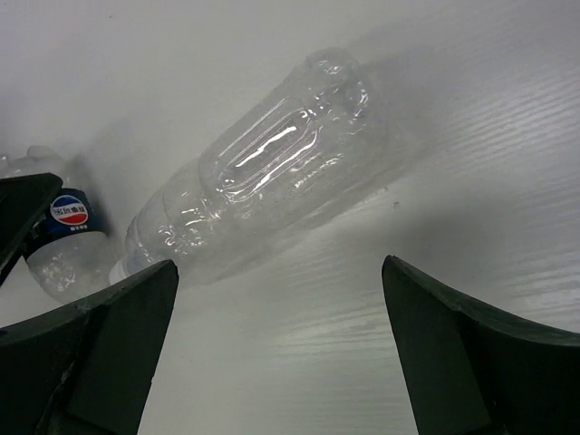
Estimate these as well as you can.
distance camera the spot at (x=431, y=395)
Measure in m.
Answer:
0.099
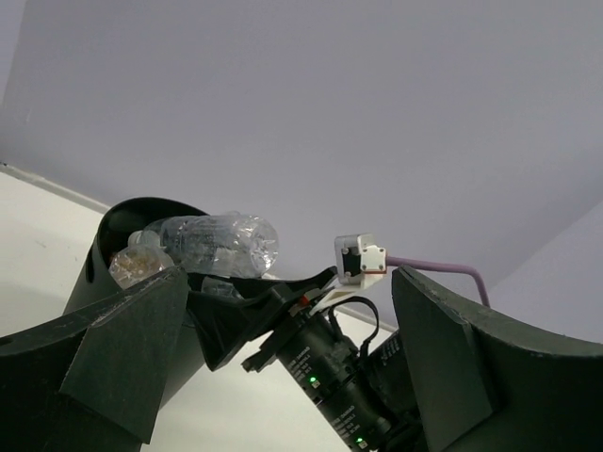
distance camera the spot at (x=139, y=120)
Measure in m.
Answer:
0.660
